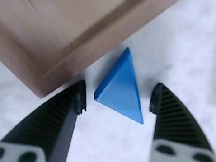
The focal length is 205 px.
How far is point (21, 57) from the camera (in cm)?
11.2
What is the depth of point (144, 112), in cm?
13.5
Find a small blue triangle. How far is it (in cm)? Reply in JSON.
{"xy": [122, 90], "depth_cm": 11.7}
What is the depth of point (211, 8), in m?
0.114
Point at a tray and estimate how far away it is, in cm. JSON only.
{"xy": [59, 7], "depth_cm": 10.7}
